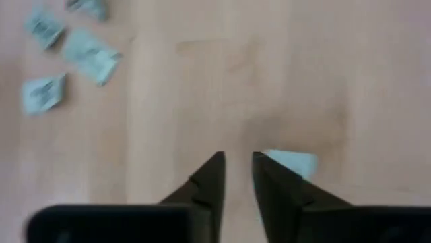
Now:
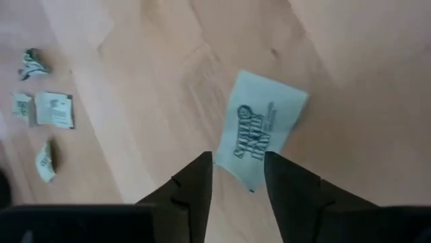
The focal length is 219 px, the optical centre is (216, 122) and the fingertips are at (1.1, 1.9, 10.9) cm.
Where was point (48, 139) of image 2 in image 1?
[66, 75]
